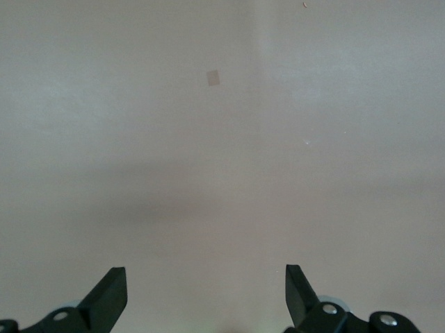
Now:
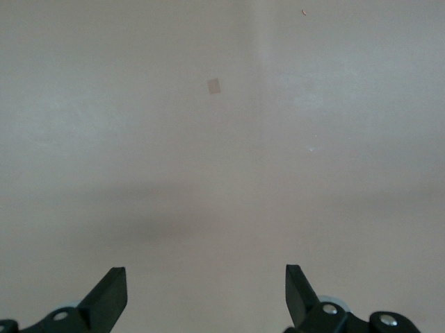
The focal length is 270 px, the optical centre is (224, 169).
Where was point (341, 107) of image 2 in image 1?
[338, 102]
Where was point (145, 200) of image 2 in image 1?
[144, 189]
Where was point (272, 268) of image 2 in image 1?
[266, 256]
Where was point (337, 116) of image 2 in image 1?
[334, 110]
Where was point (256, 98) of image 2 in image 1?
[255, 91]
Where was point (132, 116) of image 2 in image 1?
[132, 106]
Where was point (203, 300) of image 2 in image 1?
[199, 284]
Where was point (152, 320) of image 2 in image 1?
[150, 302]
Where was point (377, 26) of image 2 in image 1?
[378, 20]
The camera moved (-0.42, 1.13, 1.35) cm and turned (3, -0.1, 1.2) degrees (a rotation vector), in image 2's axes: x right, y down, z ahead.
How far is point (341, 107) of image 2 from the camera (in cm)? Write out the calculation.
In image 1: (338, 102)
Lens distortion: small
Corrected for the turn = (338, 102) rotated by (-3, 0.1, -1.2) degrees = (336, 114)
Disparity in y = 114 - 107 = 7 px, too small to triangulate
Estimated depth ≈ 56.0 cm
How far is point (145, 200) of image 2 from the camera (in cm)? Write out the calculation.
In image 1: (144, 189)
Lens distortion: small
Corrected for the turn = (144, 189) rotated by (-3, 0.1, -1.2) degrees = (145, 205)
Disparity in y = 205 - 200 = 5 px, too small to triangulate
Estimated depth ≈ 60.0 cm
